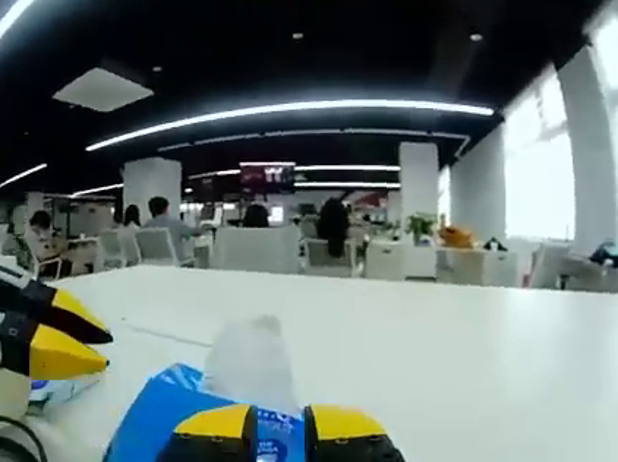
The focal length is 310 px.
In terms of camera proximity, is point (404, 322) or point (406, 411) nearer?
point (406, 411)

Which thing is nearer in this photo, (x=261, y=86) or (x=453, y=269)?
(x=453, y=269)

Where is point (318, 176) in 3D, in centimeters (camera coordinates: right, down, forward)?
(17.8, -96.8, 543.2)

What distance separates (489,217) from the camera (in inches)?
159.98

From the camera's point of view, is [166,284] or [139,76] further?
[139,76]

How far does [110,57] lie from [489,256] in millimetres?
4445

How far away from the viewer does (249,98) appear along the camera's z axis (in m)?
4.087

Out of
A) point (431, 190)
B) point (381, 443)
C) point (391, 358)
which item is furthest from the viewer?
point (431, 190)

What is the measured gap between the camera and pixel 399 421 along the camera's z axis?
0.217m

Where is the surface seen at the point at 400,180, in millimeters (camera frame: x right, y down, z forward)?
(1607, -903, 5258)

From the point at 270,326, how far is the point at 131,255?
3597mm

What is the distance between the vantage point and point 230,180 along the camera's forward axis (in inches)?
184.40

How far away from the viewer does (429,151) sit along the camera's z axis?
17.148 ft

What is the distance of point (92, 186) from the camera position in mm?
4461

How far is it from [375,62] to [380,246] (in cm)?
223.7

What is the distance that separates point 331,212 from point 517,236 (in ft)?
7.764

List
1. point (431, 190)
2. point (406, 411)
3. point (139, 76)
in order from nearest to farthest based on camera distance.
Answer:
1. point (406, 411)
2. point (139, 76)
3. point (431, 190)

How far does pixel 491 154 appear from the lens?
4.081m

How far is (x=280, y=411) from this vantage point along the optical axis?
13.3 centimetres

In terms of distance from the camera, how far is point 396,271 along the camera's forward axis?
3167 mm

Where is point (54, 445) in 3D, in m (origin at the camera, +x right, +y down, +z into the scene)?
(-0.182, 0.152, 0.126)

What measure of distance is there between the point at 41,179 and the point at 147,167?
2.175 meters

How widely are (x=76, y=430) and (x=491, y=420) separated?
34.9cm
